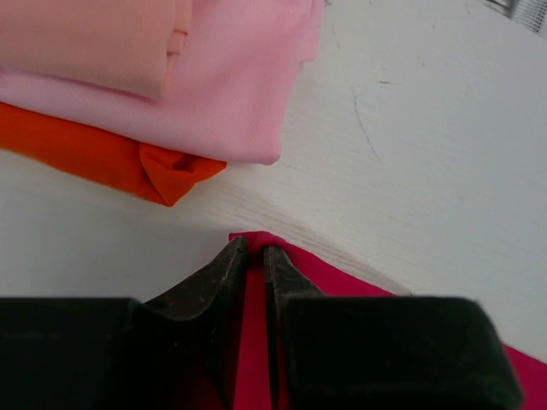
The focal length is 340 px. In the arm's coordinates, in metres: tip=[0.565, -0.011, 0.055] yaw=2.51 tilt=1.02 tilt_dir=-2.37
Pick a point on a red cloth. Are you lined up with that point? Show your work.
Red cloth: pixel (335, 282)
Spot straight below the gripper: (248, 245)
Gap right in the picture ~ 0.053 m
Gap up in the picture ~ -0.020 m
Picture right, in the arm's axes = (cos(yaw), sin(yaw)) = (cos(2.51), sin(2.51)) = (-0.807, 0.590)
Picture up, in the arm's axes = (-sin(yaw), cos(yaw)) = (-0.590, -0.807)
Move = gap right * picture right + gap up * picture up = 0.053 * (-0.807, 0.590) + (-0.020) * (-0.590, -0.807) = (-0.031, 0.047) m
New position = tip + move = (0.565, -0.011) + (-0.031, 0.047) = (0.534, 0.036) m
Length of the move = sqrt((-0.031)**2 + 0.047**2) = 0.056 m
Lined up (within 0.02 m)? 0.056 >= 0.02, so no
